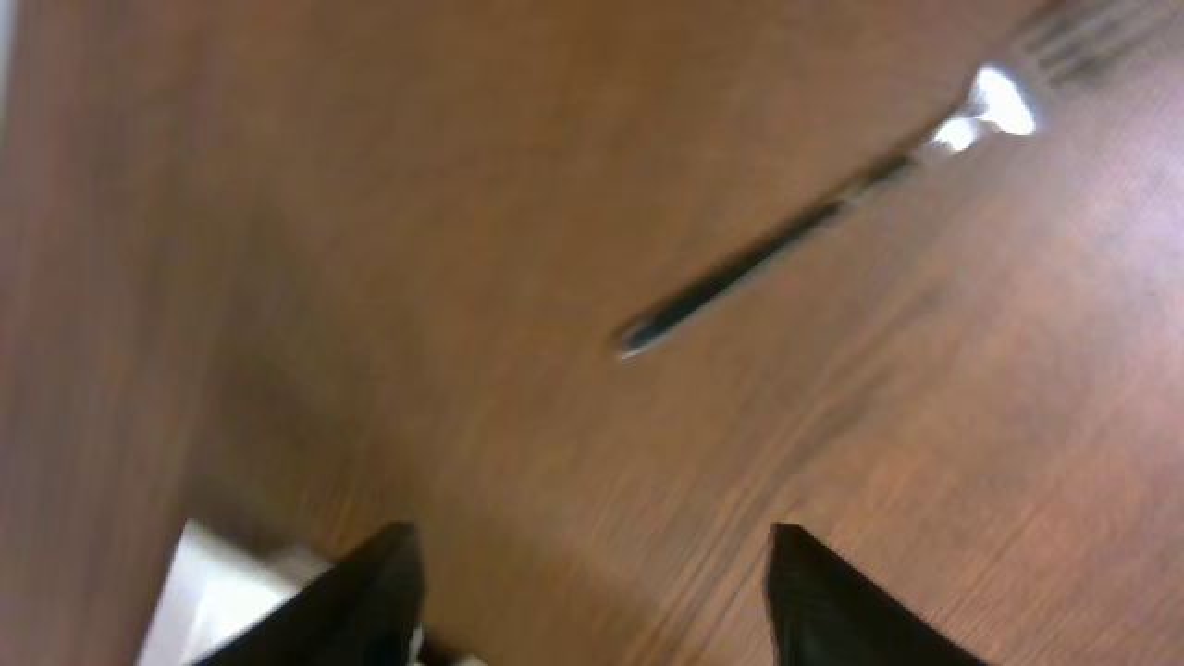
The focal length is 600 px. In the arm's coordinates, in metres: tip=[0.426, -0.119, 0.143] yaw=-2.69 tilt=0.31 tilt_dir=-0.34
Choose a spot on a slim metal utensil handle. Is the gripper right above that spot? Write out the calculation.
Slim metal utensil handle: at (685, 304)
Spot straight below the gripper: (673, 340)
Offset right in the picture ≈ 0.004 m
Offset up in the picture ≈ 0.015 m
Picture right, in the arm's axes = (cos(yaw), sin(yaw)) = (cos(-2.69), sin(-2.69)) = (-0.900, -0.436)
Picture up, in the arm's axes = (-sin(yaw), cos(yaw)) = (0.436, -0.900)
Move = offset right × picture right + offset up × picture up = 0.004 × (-0.900, -0.436) + 0.015 × (0.436, -0.900) = (0.003, -0.015) m
New position = tip + move = (0.426, -0.119) + (0.003, -0.015) = (0.429, -0.134) m
Length of the move = √(0.003² + (-0.015)²) = 0.015 m
Lined up (within 0.02 m)? 0.015 < 0.02, so yes
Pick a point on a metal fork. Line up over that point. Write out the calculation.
Metal fork: at (1083, 36)
Spot straight below the gripper: (673, 340)
Offset right in the picture ≈ 0.126 m
Offset up in the picture ≈ 0.107 m
Picture right, in the arm's axes = (cos(yaw), sin(yaw)) = (cos(-2.69), sin(-2.69)) = (-0.900, -0.436)
Picture up, in the arm's axes = (-sin(yaw), cos(yaw)) = (0.436, -0.900)
Move = offset right × picture right + offset up × picture up = 0.126 × (-0.900, -0.436) + 0.107 × (0.436, -0.900) = (-0.067, -0.151) m
New position = tip + move = (0.426, -0.119) + (-0.067, -0.151) = (0.359, -0.270) m
Length of the move = √((-0.067)² + (-0.151)²) = 0.165 m
Lined up before moving (within 0.02 m)? 0.165 ≥ 0.02, so no
